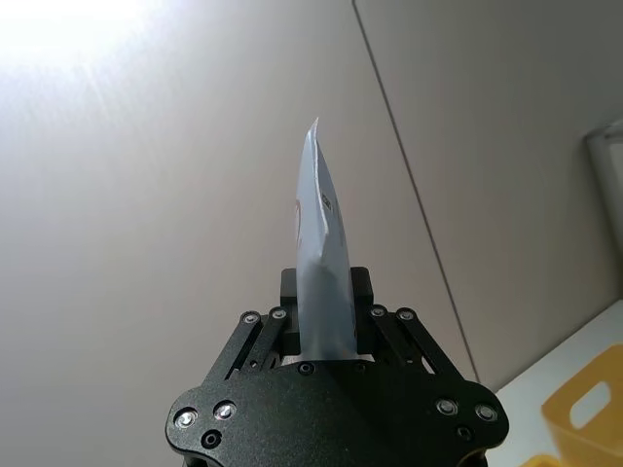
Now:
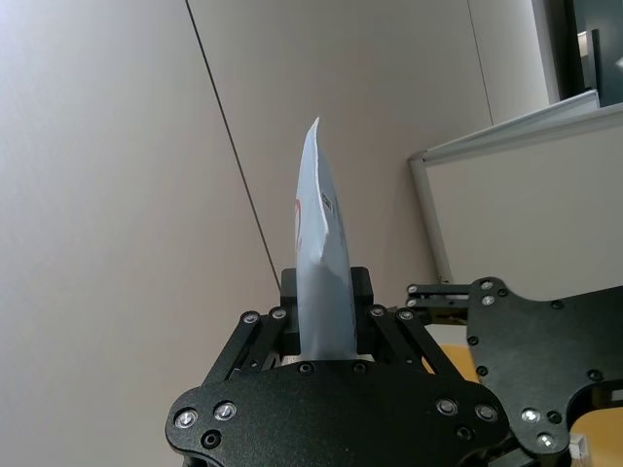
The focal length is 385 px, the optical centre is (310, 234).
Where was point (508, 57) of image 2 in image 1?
out of view
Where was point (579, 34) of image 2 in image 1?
out of view
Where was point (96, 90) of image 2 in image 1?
[290, 107]
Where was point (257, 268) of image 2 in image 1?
[423, 256]
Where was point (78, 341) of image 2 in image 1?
hidden
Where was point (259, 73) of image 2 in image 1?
[422, 70]
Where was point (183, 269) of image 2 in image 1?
[359, 257]
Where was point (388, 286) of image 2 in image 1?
[561, 277]
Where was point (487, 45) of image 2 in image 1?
out of view
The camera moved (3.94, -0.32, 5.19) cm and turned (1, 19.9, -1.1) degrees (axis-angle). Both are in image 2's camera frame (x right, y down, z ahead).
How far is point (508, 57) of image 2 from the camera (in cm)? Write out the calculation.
In image 1: out of view, so can't triangulate
Depth ~ 103.8 cm
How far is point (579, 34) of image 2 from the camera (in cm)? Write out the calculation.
In image 1: out of view, so can't triangulate
Depth ~ 140.6 cm
